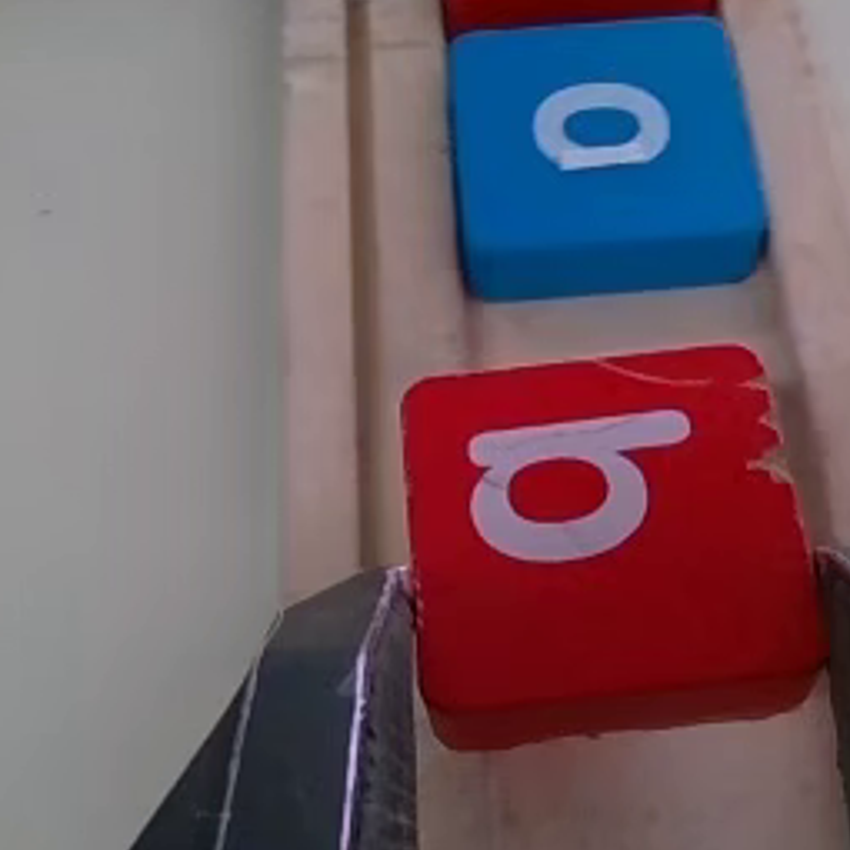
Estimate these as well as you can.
Input: How wide is the red letter block at pixel (601, 518), so I know how far to open the claw? Round it. Don't use digits.
Output: three centimetres
